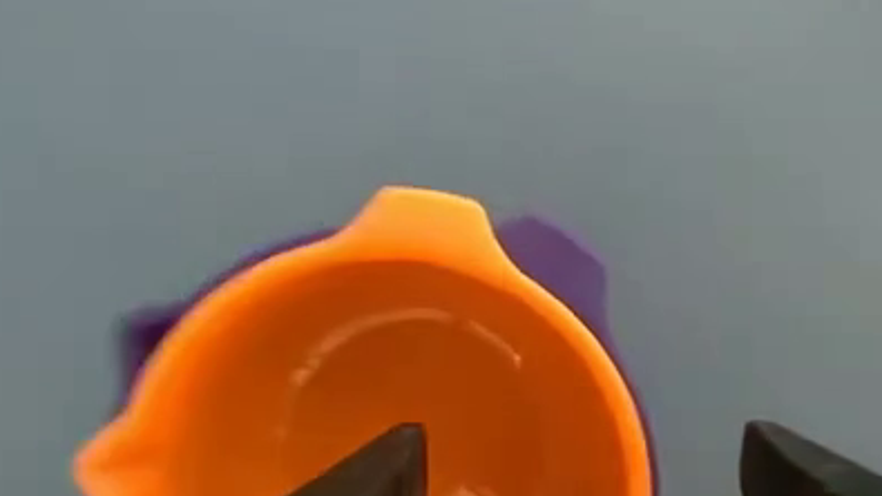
- the orange cup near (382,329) forward distance from tips along the gripper's axis: 38 mm.
- required lateral move for the orange cup: Left.
